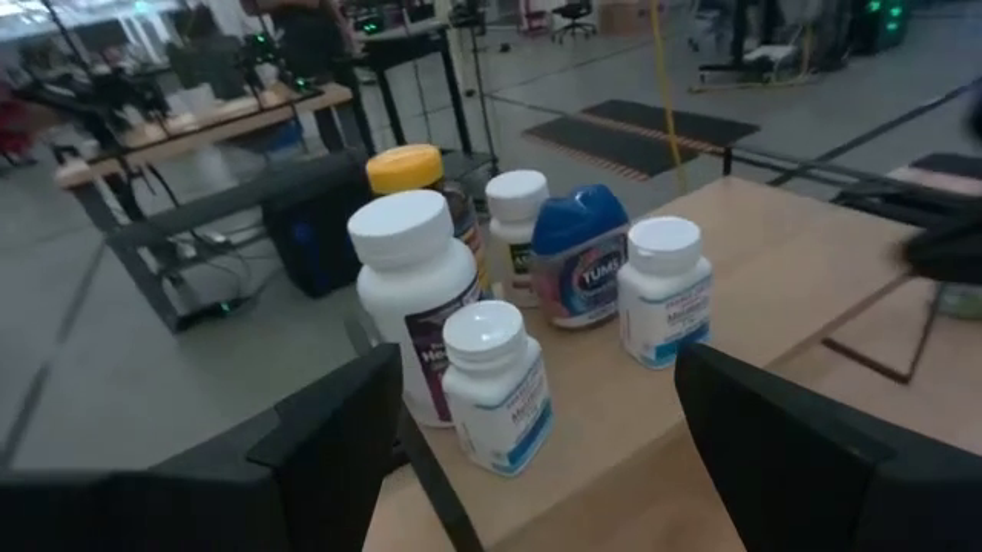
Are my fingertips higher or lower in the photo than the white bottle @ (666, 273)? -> lower
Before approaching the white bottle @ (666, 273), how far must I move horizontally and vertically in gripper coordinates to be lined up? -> 8.3 cm right, 3.4 cm down
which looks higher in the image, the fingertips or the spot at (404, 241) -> the spot at (404, 241)
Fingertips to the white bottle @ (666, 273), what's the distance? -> 18.5 cm
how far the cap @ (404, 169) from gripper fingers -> 21.3 cm
